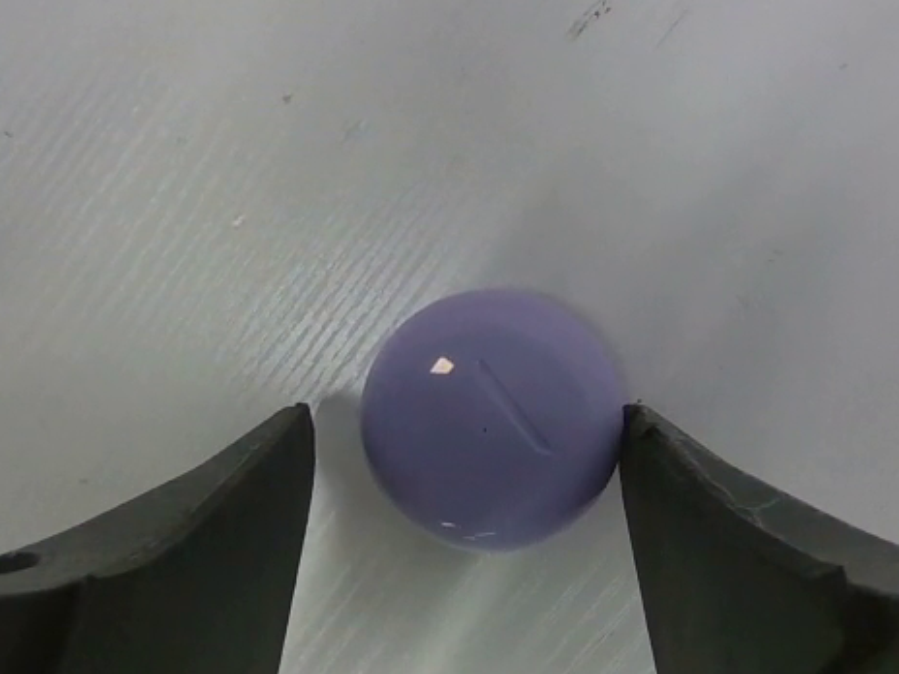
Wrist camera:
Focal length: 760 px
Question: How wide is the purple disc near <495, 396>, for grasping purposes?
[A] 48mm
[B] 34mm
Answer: A

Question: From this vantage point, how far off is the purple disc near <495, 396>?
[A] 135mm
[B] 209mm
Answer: A

